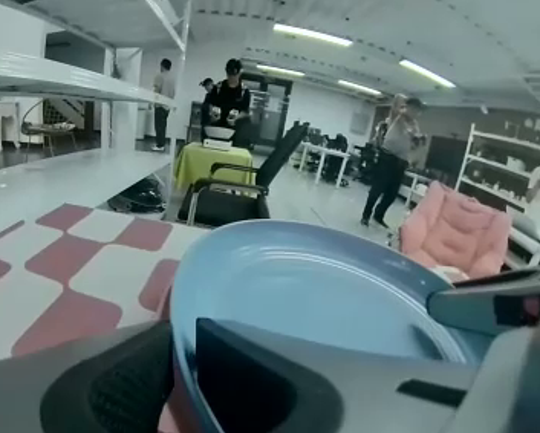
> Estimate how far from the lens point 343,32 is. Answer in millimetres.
Around 3544mm.
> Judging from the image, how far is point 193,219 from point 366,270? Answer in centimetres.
Around 101.8cm.
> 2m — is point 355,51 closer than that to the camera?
No.
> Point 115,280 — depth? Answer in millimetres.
Around 185mm.
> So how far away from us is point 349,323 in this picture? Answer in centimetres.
Around 18.8cm.
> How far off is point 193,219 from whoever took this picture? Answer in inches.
Around 44.5in.
